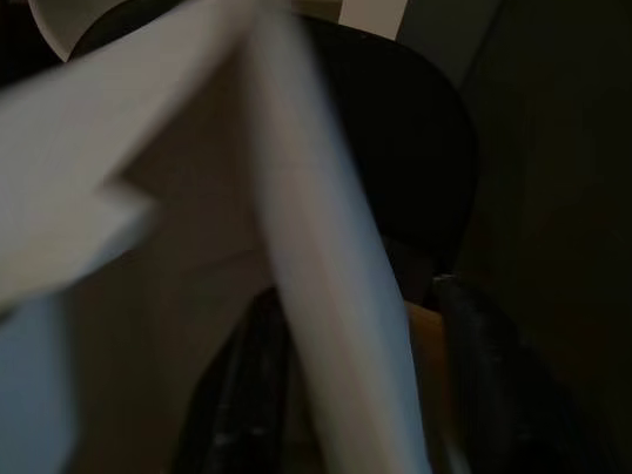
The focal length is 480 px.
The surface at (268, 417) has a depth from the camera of 7cm.
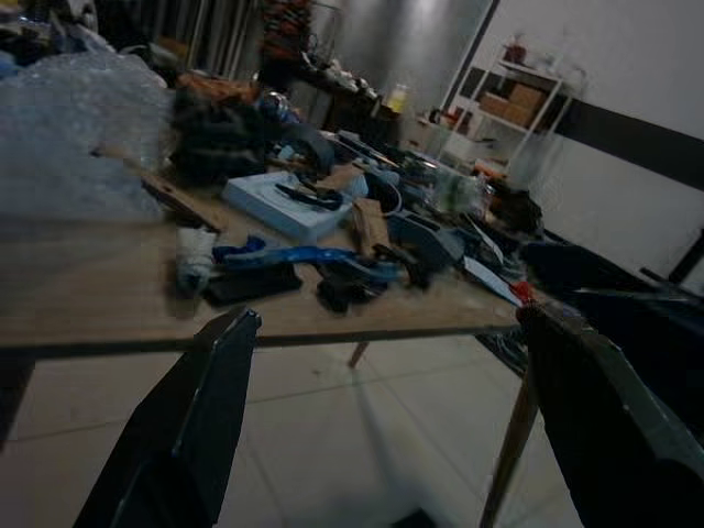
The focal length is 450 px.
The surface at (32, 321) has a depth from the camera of 26cm.
